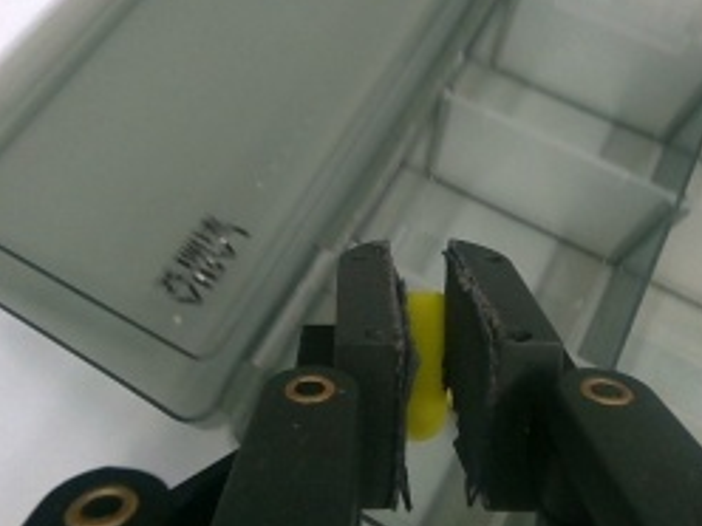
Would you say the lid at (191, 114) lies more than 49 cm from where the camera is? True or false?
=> False.
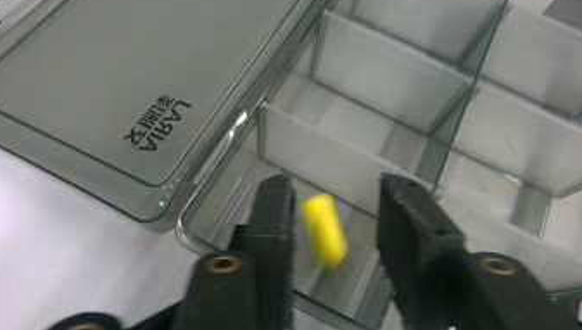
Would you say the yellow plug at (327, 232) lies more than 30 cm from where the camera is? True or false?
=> False.
